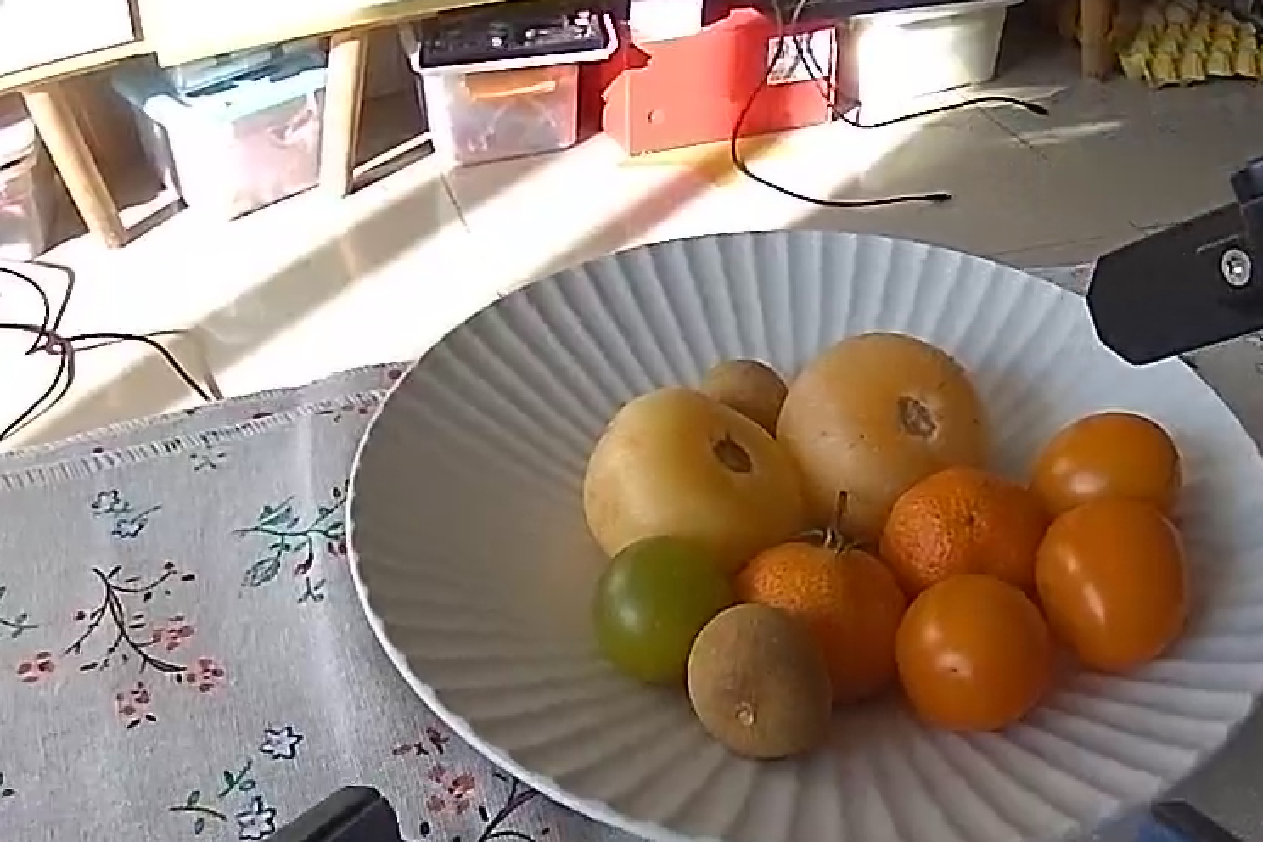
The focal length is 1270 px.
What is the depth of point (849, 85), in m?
1.253
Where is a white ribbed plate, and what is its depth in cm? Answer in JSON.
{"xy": [1214, 718], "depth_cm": 22.5}
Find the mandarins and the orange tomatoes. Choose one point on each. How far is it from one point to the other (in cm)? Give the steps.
Mandarins: pixel (968, 532), depth: about 25.8 cm
Orange tomatoes: pixel (1112, 557), depth: about 24.3 cm
Offset in the image plane: about 2.7 cm
Depth offset = 25.8 - 24.3 = 1.5 cm
Distance = sqrt(offset in the image plane^2 + depth offset^2) = sqrt(2.7^2 + 1.5^2) = 3.1 cm
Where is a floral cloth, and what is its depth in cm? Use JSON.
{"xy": [5, 651], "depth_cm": 26.3}
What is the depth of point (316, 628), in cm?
27.2
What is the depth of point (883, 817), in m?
0.212
